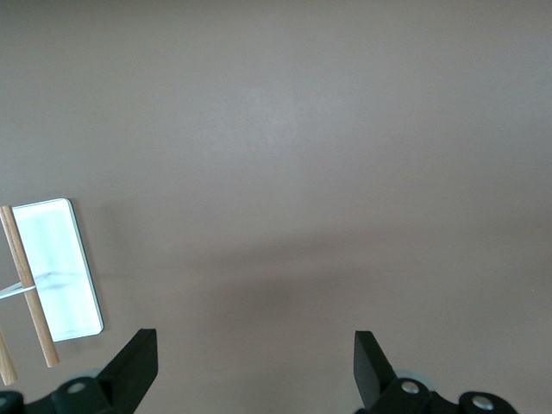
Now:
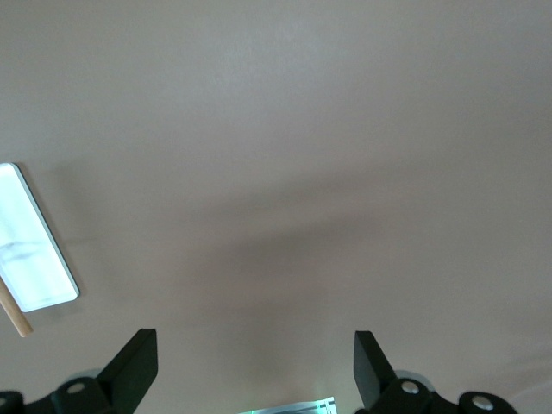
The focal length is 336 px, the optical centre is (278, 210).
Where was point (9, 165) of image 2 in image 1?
[64, 200]
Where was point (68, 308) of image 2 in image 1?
[92, 342]
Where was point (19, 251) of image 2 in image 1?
[54, 281]
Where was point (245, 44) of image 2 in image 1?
[290, 113]
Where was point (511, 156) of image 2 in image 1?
[522, 229]
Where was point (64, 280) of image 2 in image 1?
[91, 313]
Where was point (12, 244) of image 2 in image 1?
[49, 274]
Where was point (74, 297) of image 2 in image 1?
[98, 331]
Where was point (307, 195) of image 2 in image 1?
[333, 250]
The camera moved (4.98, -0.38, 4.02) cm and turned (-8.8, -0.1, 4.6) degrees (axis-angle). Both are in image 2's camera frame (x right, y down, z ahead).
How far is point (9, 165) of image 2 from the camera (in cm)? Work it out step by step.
Match in image 1: (64, 200)
Lens distortion: small
Without the rotation = (64, 200) rotated by (8.8, 0.1, -4.6) degrees = (60, 165)
Parallax in x = 60 - 9 = 51 px
Pixels from centre = 60 - 278 = -218 px
Depth = (focal length × move right - pixels from centre × move ahead) / parallax = (336 × 4.98 - (-218) × 4.02) / 51 = (1673.28 - (-876.36)) / 51 = 2549.64 / 51 = 50.0 cm
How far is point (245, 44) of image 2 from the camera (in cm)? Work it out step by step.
Match in image 1: (290, 113)
Lens distortion: small
Without the rotation = (290, 113) rotated by (8.8, 0.1, -4.6) degrees = (281, 53)
Parallax in x = 281 - 245 = 36 px
Pixels from centre = 281 - 278 = 3 px
Depth = (focal length × move right - pixels from centre × move ahead) / parallax = (336 × 4.98 - 3 × 4.02) / 36 = (1673.28 - 12.06) / 36 = 1661.22 / 36 = 46.1 cm
